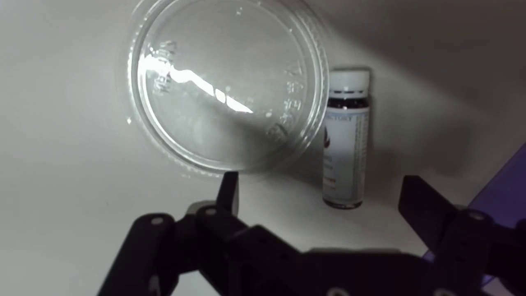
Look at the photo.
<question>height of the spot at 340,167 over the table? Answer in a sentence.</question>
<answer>It's 17 millimetres up.</answer>
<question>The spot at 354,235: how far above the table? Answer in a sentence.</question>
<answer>Its height is 0 millimetres.</answer>
